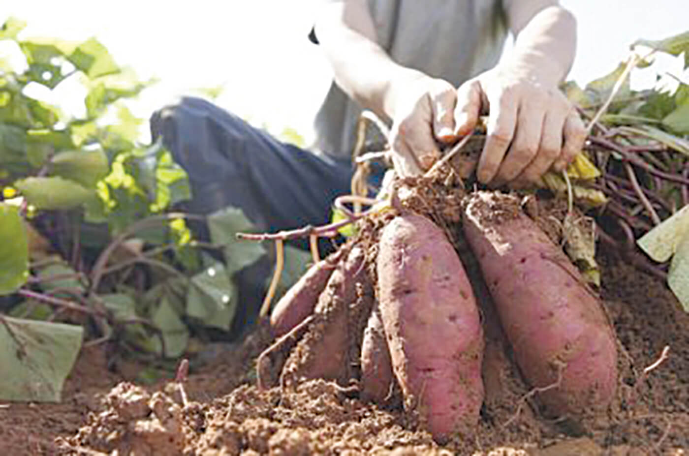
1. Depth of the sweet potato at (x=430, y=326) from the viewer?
I'd estimate 3.5 feet.
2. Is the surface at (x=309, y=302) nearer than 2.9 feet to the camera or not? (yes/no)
No
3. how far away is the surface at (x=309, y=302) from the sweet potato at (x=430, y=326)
Around 0.7 feet, point to point.
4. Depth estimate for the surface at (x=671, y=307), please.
4.1 feet, roughly.
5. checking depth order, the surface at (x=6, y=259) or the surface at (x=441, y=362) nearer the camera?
It's the surface at (x=441, y=362).
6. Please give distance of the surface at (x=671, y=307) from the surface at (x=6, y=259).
It's about 2.3 feet.
